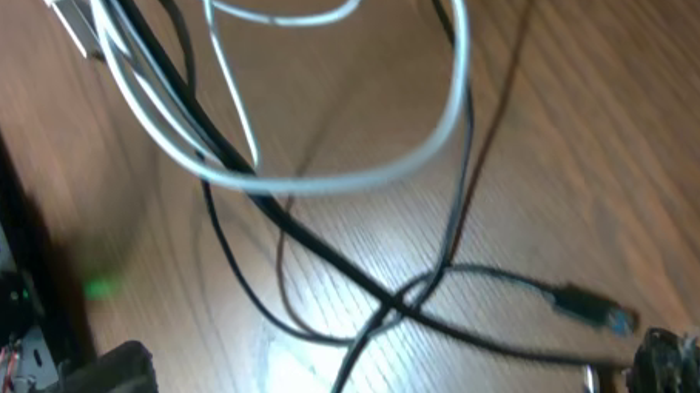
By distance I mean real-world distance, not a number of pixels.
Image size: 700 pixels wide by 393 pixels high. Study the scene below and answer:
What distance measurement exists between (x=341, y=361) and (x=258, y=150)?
6.33 inches

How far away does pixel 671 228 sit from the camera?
25.0 cm

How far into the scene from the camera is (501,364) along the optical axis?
0.923 feet

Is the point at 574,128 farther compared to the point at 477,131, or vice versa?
the point at 477,131

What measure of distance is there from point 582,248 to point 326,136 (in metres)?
0.18

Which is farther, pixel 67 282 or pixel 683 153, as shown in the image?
pixel 67 282

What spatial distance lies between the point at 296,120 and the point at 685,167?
0.24 m

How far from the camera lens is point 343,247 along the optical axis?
33.4 centimetres

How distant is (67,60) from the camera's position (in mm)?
478

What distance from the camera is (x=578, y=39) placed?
0.917 ft

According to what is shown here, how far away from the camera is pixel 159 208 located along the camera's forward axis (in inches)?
16.13

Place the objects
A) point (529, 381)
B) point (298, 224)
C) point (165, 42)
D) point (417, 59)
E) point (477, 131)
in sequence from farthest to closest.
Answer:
point (165, 42), point (298, 224), point (417, 59), point (477, 131), point (529, 381)

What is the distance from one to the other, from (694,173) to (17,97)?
57.0cm

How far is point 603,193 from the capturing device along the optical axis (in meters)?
0.27

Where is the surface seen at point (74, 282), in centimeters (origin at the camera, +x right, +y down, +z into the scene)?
(-23.7, 7.5, 44.6)

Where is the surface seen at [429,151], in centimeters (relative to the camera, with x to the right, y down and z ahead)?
(5.0, -2.8, 30.8)

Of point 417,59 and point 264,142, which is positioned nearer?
point 417,59

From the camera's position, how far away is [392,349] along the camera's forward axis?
0.31 meters

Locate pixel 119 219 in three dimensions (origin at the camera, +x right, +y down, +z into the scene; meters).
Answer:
(-0.191, 0.019, 0.429)

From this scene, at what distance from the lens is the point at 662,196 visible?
0.830ft

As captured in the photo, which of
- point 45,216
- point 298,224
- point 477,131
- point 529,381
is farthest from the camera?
point 45,216

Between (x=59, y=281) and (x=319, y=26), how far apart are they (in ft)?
1.05
